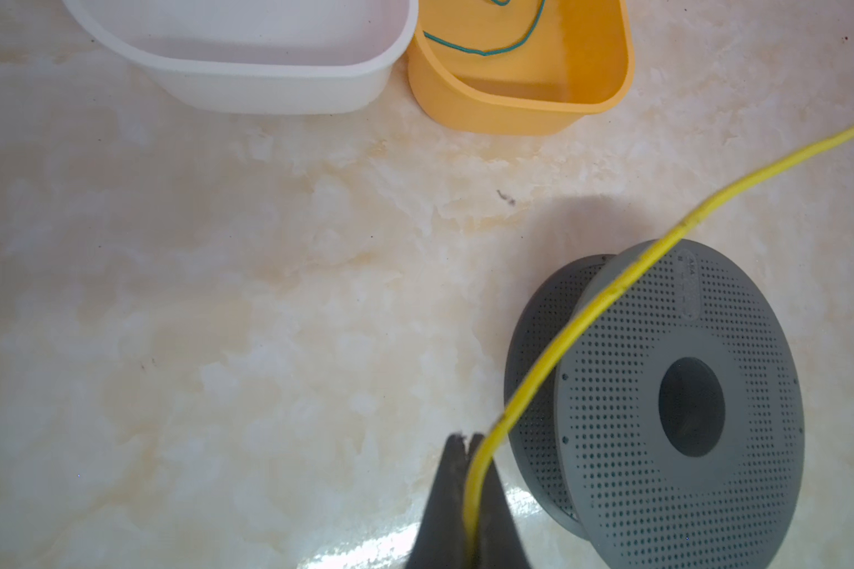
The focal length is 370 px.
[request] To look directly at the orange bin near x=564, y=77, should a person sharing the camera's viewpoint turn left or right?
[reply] Right
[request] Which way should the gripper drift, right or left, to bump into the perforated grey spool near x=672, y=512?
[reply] Right
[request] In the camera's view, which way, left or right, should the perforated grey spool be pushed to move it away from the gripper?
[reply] Right
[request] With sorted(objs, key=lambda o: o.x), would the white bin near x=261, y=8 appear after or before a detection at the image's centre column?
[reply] Before
